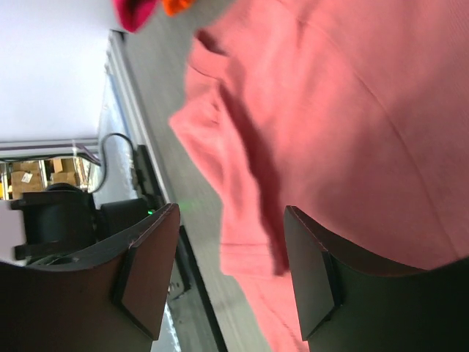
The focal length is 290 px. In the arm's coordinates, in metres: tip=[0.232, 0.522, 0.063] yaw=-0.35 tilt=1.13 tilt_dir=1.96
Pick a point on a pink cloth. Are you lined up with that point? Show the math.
Pink cloth: at (325, 108)
Spot straight below the gripper: (281, 201)
Gap right in the image ~ 0.026 m
Gap up in the image ~ 0.052 m
Image right, in the arm's axes = (cos(yaw), sin(yaw)) = (cos(-0.35), sin(-0.35)) = (0.939, -0.343)
Image up, in the arm's axes = (-sin(yaw), cos(yaw)) = (0.343, 0.939)
Move = gap right * image right + gap up * image up = 0.026 * (0.939, -0.343) + 0.052 * (0.343, 0.939) = (0.042, 0.040) m
Target = tip + move = (0.232, 0.522) + (0.042, 0.040) = (0.274, 0.562) m
Length of the move = sqrt(0.042**2 + 0.040**2) = 0.058 m
Lined up (within 0.02 m)? 0.058 >= 0.02, so no
